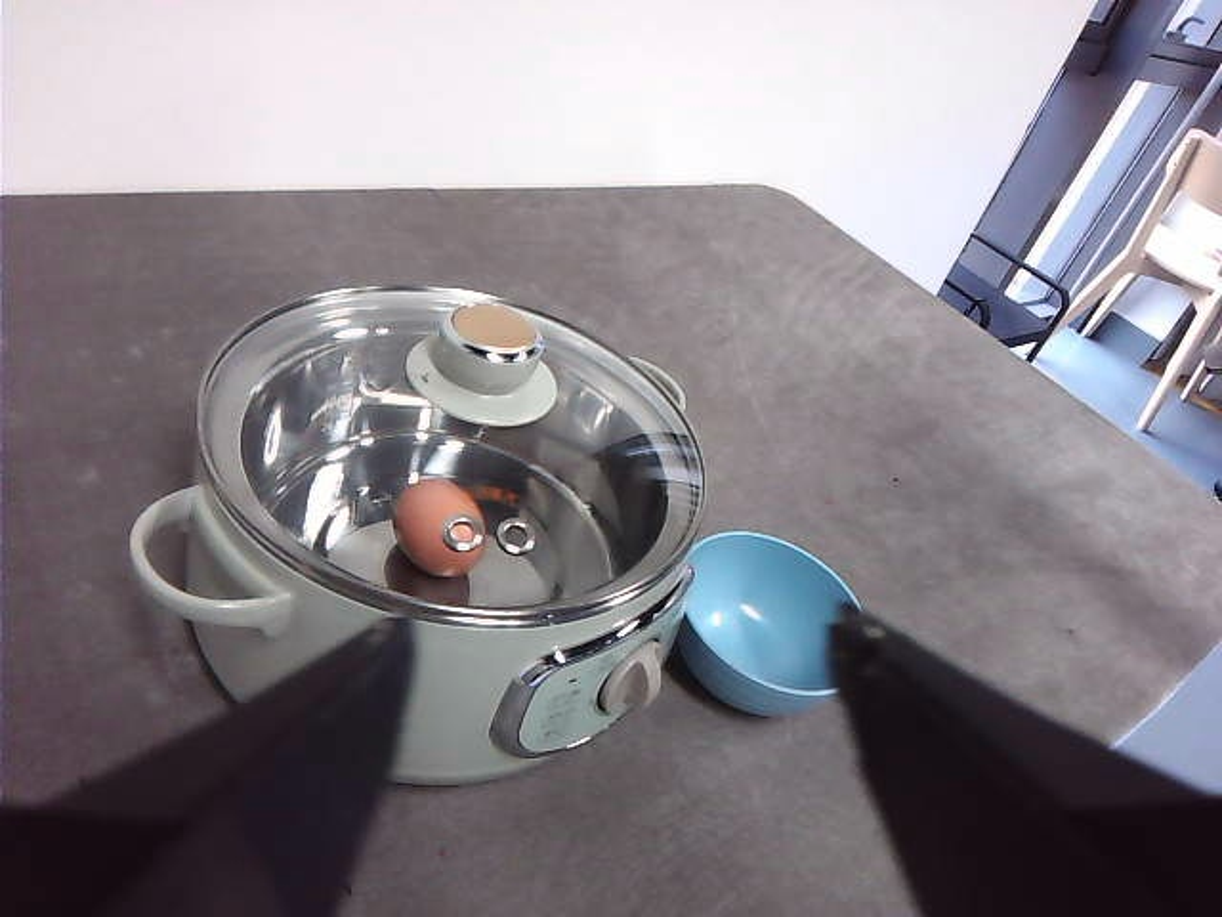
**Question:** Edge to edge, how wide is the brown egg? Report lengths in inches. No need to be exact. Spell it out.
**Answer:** two inches

